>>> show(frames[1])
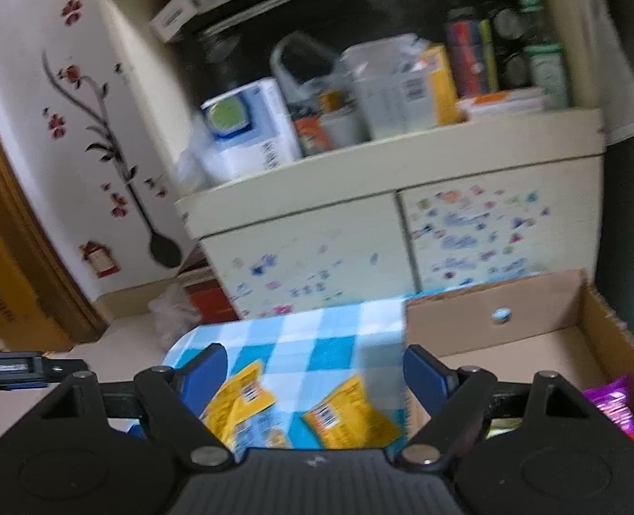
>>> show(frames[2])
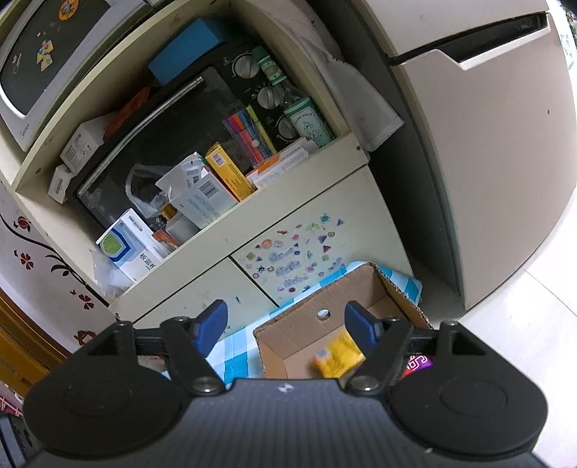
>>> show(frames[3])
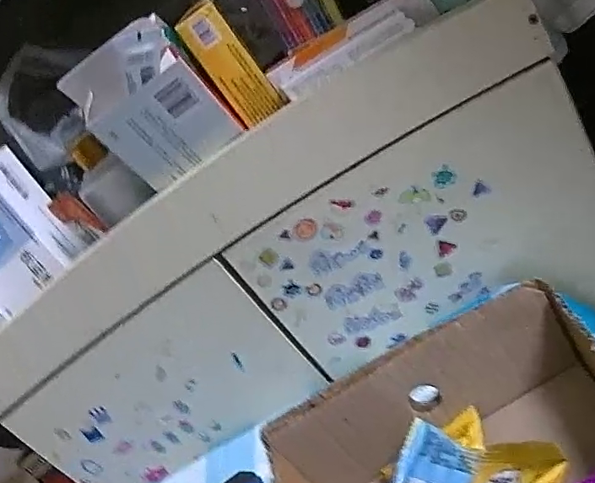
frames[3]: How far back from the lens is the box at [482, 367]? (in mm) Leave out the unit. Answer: 352
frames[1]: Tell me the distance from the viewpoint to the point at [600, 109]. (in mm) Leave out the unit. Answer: 291
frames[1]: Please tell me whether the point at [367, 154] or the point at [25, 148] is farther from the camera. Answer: point at [25, 148]
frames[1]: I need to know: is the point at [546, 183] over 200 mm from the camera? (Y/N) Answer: Y
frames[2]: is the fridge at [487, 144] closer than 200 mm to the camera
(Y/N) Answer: N
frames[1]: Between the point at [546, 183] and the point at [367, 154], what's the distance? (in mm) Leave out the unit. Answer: 215
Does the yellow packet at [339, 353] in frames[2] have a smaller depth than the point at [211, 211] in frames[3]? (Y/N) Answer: Y
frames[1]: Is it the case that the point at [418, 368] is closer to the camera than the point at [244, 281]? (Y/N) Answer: Y
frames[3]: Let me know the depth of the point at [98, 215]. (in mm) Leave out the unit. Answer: 452
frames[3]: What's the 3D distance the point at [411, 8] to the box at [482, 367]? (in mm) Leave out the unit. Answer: 238
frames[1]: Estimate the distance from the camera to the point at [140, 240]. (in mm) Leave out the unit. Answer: 1112
